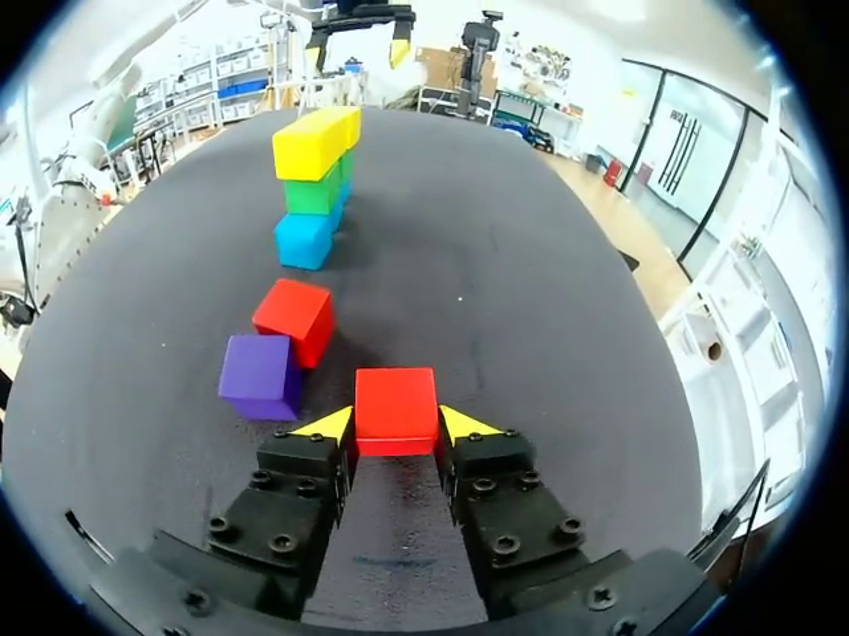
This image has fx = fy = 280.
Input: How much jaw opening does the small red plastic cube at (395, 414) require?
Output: 3.0 cm
